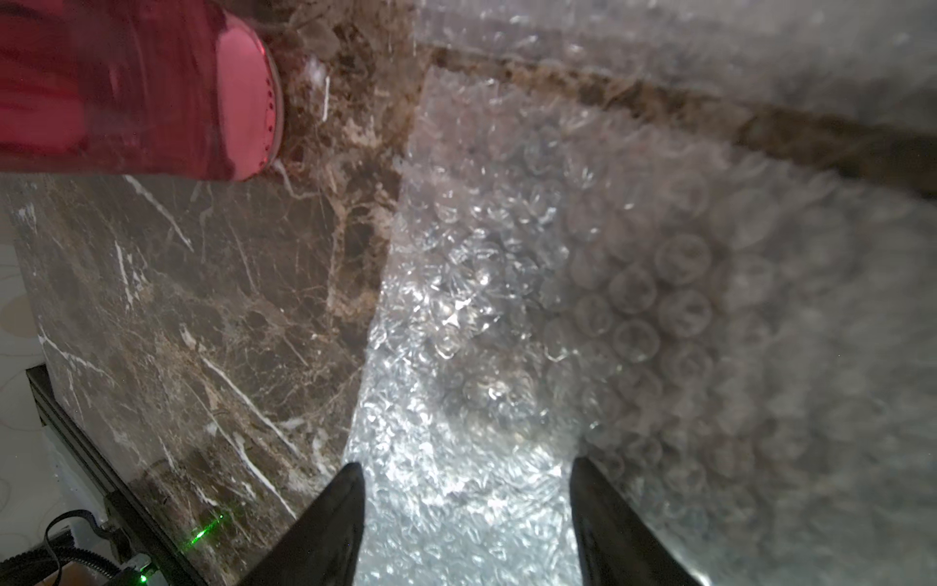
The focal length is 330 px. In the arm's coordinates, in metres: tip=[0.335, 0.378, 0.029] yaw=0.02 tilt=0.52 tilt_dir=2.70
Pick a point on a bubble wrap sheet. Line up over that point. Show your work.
Bubble wrap sheet: at (659, 302)
Where the gripper would land: (490, 444)
Error right in the image ≈ 0.042 m
Error up in the image ≈ 0.051 m
Image right, in the arm's axes = (cos(yaw), sin(yaw)) = (cos(0.02), sin(0.02)) = (1.000, 0.020)
Image up, in the arm's axes = (-sin(yaw), cos(yaw)) = (-0.020, 1.000)
Move = error right · image right + error up · image up = 0.042 · (1.000, 0.020) + 0.051 · (-0.020, 1.000) = (0.041, 0.052) m
New position = tip + move = (0.335, 0.378) + (0.041, 0.052) = (0.376, 0.430) m
Distance to move = √(0.041² + 0.052²) = 0.066 m
Lined up to begin with (within 0.02 m)? 0.066 ≥ 0.02, so no
